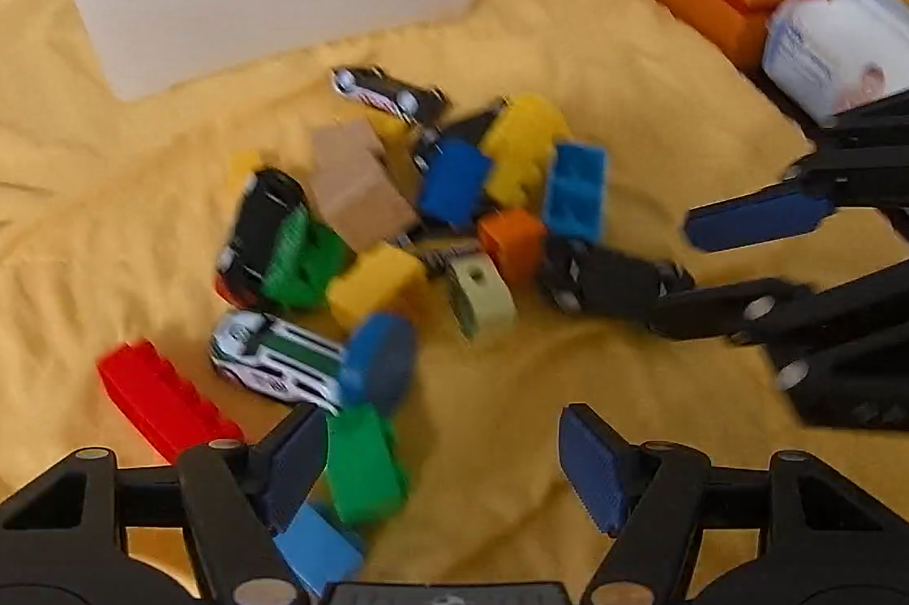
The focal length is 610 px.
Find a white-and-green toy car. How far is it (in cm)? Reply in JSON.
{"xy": [277, 357], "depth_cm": 20.2}
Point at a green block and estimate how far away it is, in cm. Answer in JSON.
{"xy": [362, 466], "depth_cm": 17.1}
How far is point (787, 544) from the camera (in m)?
0.064
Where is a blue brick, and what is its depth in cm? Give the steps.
Pixel: (577, 191)
Endpoints: (546, 186), (604, 196)
Apparent size = √((604 - 546)² + (196 - 186)²) = 59 px
True size ≈ 2.5 cm
Depth = focal length × true size / apparent size = 610 × 2.5 / 59 = 25.8 cm
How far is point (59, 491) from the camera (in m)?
0.076
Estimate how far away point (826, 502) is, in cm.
7.6
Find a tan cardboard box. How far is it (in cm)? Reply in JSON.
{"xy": [358, 187], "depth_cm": 23.1}
